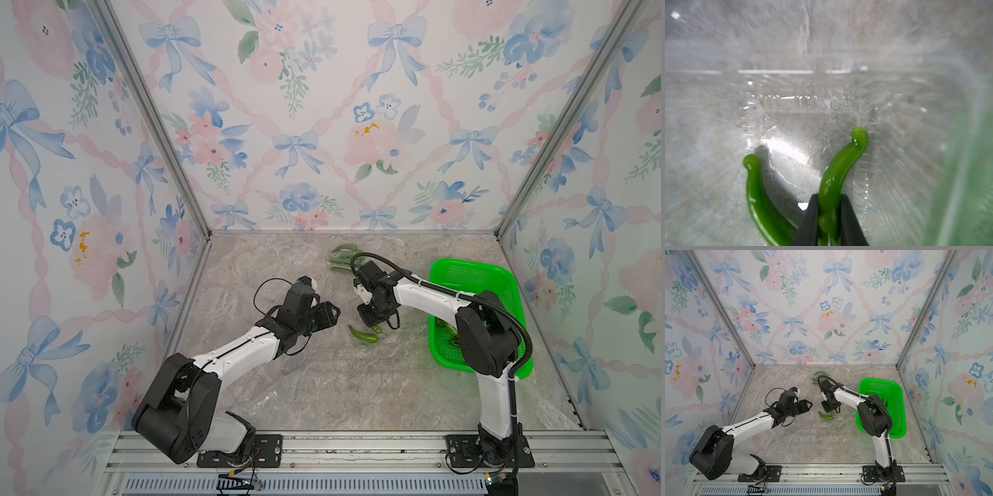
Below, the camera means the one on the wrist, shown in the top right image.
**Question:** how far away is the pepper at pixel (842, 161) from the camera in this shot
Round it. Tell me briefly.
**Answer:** Somewhere near 9cm.

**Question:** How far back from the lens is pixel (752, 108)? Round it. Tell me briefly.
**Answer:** Approximately 10cm.

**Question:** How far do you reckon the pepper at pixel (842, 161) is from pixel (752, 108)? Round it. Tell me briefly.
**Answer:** Roughly 7cm.

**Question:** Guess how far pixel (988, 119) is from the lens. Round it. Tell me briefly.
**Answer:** Estimated at 9cm.

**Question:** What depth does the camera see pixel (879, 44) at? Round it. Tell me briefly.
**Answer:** Estimated at 9cm.

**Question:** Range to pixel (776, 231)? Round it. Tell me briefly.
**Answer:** Estimated at 10cm.

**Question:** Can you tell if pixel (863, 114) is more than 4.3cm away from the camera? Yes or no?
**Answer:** Yes

